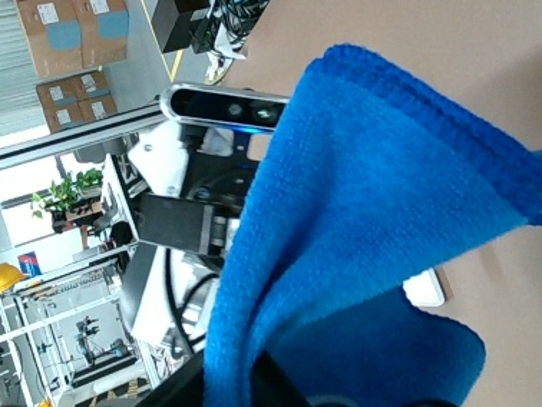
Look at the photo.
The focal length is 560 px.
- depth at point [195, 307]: 31.4 centimetres.
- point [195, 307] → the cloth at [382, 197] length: 19.3 centimetres.
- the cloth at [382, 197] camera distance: 14.4 centimetres.
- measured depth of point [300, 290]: 14.2 centimetres.
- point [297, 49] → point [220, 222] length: 66.5 centimetres.
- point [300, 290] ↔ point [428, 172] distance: 4.4 centimetres.
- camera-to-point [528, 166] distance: 13.6 centimetres.
